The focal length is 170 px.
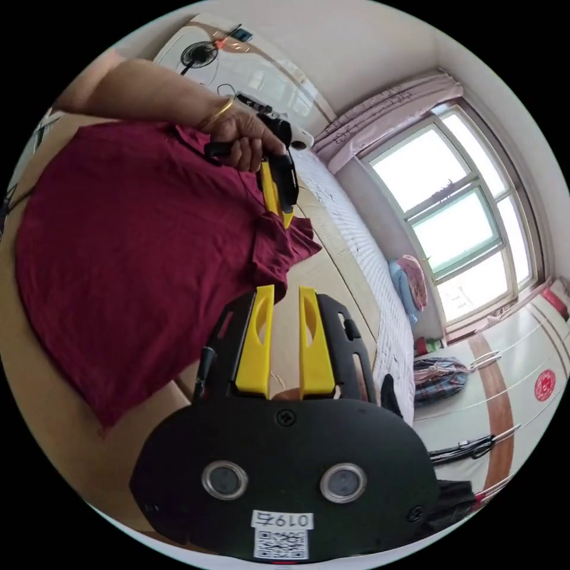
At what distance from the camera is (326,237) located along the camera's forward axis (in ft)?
3.236

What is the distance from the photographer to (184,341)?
271 millimetres

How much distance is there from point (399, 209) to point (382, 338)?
3570 mm

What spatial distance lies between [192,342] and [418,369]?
3.886 metres

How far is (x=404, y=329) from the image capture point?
2.041 m

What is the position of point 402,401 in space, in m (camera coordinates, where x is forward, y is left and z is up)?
(1.068, -1.064, -0.996)

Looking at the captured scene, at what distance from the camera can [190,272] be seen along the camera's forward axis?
1.089 feet

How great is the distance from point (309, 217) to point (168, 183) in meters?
0.781

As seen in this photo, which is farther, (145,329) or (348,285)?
(348,285)

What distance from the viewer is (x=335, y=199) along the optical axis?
6.711 feet

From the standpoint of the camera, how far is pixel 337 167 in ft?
10.039

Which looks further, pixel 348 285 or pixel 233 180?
pixel 348 285

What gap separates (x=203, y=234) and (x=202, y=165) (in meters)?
0.333

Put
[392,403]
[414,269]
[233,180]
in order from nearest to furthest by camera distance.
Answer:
[233,180] → [392,403] → [414,269]

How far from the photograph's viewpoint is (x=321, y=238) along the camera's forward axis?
928mm

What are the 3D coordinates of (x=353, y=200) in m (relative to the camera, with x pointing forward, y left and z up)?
(3.294, -1.568, 2.071)

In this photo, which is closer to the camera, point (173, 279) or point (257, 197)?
point (173, 279)

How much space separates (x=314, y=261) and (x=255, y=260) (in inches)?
14.76

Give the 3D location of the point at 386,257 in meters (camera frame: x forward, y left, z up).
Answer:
(3.322, -2.300, 0.754)

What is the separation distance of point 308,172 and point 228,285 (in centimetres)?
203.7

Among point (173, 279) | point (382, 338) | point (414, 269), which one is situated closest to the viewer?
point (173, 279)

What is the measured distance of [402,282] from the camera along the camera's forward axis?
2.598 m

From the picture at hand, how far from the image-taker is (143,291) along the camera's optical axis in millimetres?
246
